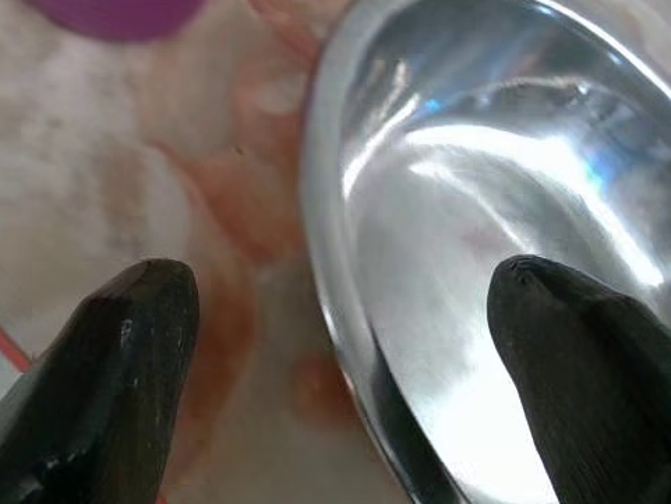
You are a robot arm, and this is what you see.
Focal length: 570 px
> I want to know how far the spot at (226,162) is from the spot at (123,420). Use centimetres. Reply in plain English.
About 9.2 cm apart.
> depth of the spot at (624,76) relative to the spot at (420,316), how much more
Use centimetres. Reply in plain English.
Close to 2.9 cm.
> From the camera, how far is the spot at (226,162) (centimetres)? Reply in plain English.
It's 14.5 cm away.
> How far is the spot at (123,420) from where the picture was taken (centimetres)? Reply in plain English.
6.3 cm, roughly.
